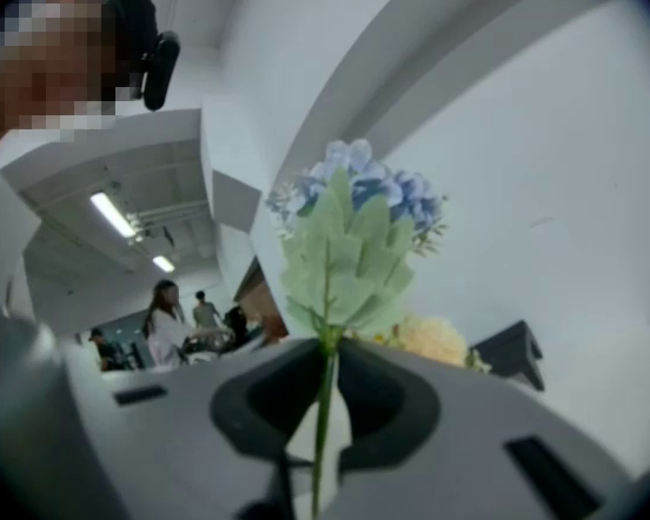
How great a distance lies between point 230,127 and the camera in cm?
55.7

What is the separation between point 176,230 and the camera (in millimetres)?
2733

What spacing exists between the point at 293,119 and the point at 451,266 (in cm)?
54.2

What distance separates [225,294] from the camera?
13.071 ft

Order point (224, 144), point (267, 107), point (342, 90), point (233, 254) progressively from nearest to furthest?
point (342, 90) < point (267, 107) < point (224, 144) < point (233, 254)

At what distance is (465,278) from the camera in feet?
1.112

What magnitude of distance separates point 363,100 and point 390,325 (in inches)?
20.60

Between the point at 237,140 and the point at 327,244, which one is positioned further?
the point at 237,140

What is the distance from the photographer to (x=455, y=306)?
374mm

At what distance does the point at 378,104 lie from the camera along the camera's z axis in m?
0.353

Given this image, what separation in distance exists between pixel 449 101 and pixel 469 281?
0.392 meters

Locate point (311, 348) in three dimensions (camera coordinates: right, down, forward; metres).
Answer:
(-0.008, 0.050, 0.094)

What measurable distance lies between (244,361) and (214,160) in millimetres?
671

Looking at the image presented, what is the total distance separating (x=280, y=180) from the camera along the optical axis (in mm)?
585

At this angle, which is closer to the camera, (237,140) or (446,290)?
(446,290)

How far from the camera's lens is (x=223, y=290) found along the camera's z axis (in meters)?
3.997

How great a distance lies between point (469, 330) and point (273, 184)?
0.730m

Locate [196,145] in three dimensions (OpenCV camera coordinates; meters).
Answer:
(-1.528, -1.326, 1.593)

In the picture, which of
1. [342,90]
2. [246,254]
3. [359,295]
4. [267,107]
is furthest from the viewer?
[246,254]

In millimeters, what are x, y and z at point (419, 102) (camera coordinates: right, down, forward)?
(210, -347, 282)

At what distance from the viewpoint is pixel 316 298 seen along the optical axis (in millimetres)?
105

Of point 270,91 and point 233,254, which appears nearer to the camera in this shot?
point 270,91

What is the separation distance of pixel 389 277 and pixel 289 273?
61mm
